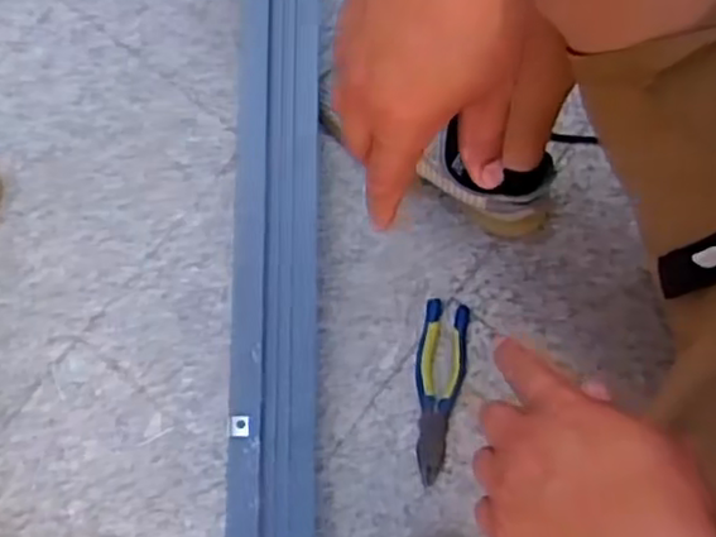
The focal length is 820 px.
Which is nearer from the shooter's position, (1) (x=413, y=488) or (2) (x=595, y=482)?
(2) (x=595, y=482)

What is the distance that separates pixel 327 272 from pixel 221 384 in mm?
170

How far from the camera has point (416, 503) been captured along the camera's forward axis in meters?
0.88

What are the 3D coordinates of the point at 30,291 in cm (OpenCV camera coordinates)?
(-36.8, 2.6, 91.7)

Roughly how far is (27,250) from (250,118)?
0.30m

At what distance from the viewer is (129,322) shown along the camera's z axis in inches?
35.90

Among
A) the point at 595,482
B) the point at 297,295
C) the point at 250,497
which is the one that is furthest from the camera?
the point at 297,295

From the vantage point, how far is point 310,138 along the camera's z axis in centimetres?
94.6

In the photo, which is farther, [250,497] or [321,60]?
[321,60]

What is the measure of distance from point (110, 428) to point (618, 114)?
62.0 cm

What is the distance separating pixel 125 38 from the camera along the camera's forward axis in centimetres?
97.2

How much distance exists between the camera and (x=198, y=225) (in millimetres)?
930

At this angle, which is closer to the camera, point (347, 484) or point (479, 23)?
point (479, 23)

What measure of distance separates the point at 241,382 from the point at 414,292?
0.22 metres

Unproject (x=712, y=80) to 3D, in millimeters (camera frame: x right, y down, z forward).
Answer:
(219, -116, 513)

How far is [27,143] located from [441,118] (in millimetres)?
691

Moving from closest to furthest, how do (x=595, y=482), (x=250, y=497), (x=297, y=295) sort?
(x=595, y=482)
(x=250, y=497)
(x=297, y=295)

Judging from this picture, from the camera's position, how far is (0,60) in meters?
0.97

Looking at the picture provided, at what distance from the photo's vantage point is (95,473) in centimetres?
88.1

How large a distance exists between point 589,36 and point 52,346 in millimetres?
661

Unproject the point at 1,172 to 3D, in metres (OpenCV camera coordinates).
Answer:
(-0.414, -0.111, 0.940)

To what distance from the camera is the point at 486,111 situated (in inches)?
16.73

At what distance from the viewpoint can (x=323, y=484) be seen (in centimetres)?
88.7
